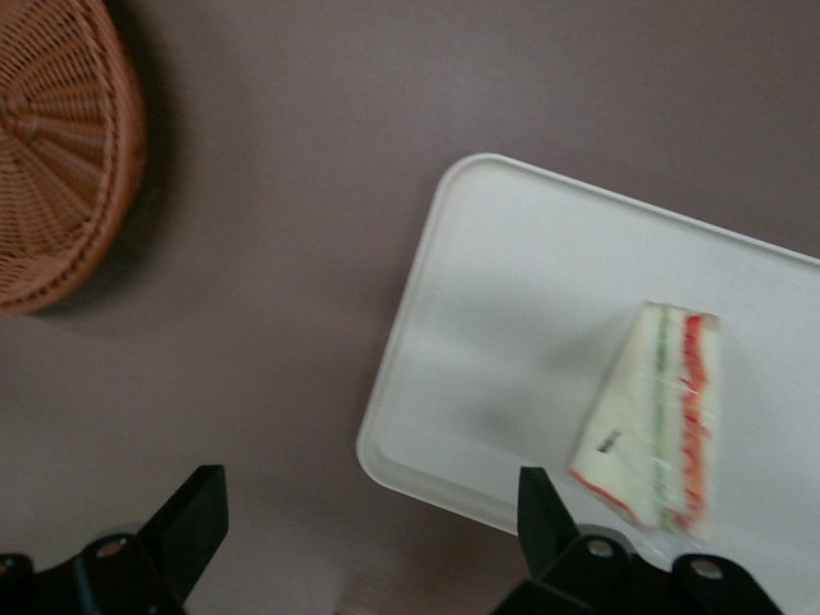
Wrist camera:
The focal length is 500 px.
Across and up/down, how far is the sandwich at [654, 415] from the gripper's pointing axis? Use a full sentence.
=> The in-plane displacement from the gripper axis to the sandwich at [654, 415] amounts to 16.5 cm right and 3.6 cm down.
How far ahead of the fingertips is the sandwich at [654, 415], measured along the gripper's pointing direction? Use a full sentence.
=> For the fingertips to be even with the sandwich at [654, 415], the arm must advance 14.5 cm.
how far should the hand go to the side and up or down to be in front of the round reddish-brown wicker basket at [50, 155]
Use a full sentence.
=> In the plane perpendicular to the gripper's axis, the tool must move to align with the round reddish-brown wicker basket at [50, 155] by 26.1 cm left and 13.5 cm up.
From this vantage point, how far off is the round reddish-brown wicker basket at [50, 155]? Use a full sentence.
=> The camera's distance to the round reddish-brown wicker basket at [50, 155] comes out to 37.4 cm.
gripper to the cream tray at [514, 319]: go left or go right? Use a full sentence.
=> Relative to the gripper, the cream tray at [514, 319] is on the right.
